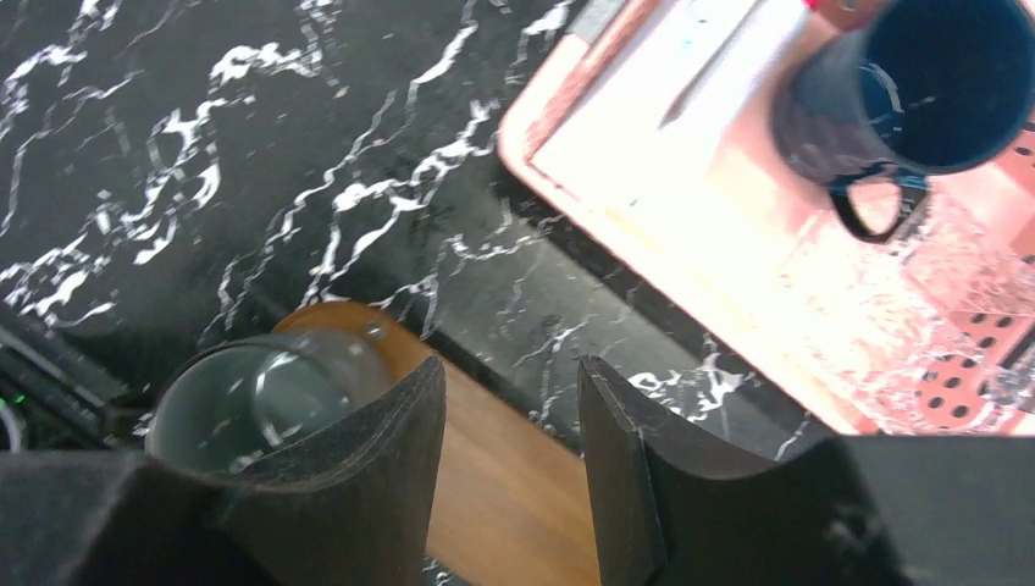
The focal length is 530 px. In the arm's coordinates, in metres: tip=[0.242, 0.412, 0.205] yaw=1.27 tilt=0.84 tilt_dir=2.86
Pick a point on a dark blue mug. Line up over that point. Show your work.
Dark blue mug: at (903, 104)
Spot straight below the gripper: (506, 317)
Error right in the image ≈ 0.234 m
Error up in the image ≈ 0.126 m
Image right, in the arm's axes = (cos(yaw), sin(yaw)) = (cos(1.27), sin(1.27)) = (0.296, 0.955)
Image up, in the arm's axes = (-sin(yaw), cos(yaw)) = (-0.955, 0.296)
Move = error right · image right + error up · image up = 0.234 · (0.296, 0.955) + 0.126 · (-0.955, 0.296) = (-0.051, 0.261) m
Goal = tip + move = (0.242, 0.412) + (-0.051, 0.261) = (0.191, 0.673) m
Length of the move = √((-0.051)² + 0.261²) = 0.266 m
Lined up to begin with (within 0.02 m)? 0.266 ≥ 0.02, so no
